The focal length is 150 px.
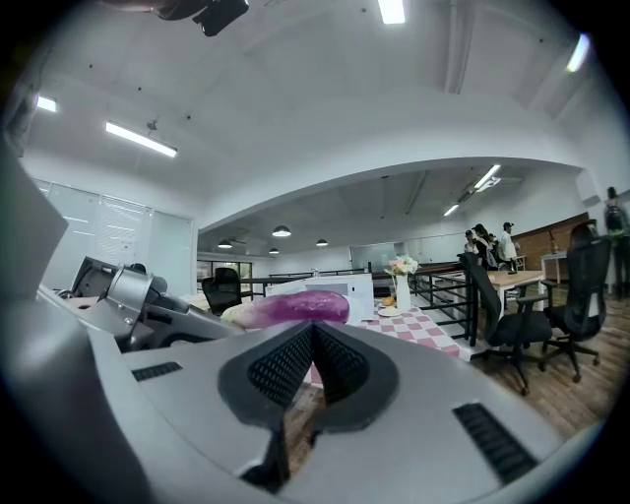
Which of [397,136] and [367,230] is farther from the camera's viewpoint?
[367,230]

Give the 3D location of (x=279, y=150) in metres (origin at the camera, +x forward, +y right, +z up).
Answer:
(2.072, -0.599, 1.584)

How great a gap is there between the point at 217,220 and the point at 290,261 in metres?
4.490

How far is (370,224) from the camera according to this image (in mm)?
5762

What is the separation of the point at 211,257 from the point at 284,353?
20.888 ft

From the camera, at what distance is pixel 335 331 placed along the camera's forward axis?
8.9 cm

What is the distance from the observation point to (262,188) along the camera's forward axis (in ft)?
7.212

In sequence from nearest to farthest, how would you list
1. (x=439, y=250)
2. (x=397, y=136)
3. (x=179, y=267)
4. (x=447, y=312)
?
(x=397, y=136)
(x=447, y=312)
(x=179, y=267)
(x=439, y=250)

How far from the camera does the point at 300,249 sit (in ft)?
22.146

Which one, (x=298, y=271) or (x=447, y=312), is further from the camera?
(x=298, y=271)

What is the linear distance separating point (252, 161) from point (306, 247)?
4663 millimetres

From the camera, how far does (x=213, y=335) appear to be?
11.4 cm

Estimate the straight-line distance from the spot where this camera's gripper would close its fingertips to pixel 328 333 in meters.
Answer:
0.023

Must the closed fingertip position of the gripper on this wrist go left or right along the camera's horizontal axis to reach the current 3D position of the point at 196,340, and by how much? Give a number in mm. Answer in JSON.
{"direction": "left", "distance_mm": 106}

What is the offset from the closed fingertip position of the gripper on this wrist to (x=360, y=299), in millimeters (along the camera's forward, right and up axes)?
(682, 255, -231)

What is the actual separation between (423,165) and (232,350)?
83.78 inches

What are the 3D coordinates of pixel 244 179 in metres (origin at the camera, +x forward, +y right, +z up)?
(2.420, -1.321, 1.279)

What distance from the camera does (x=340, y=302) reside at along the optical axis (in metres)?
0.136

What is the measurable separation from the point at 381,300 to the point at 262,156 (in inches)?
106.96

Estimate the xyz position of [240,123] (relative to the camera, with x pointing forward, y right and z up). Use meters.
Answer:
(1.767, -1.197, 1.985)

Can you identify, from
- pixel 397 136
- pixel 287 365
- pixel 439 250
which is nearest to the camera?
pixel 287 365

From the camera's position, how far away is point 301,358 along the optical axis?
88 millimetres

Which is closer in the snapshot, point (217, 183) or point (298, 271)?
point (217, 183)

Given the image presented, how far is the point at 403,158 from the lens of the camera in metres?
1.408

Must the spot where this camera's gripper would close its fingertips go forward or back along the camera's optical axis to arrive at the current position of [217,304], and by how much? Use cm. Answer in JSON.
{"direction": "forward", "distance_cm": 116.6}

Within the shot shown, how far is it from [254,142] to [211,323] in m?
2.975

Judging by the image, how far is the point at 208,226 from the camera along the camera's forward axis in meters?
2.811
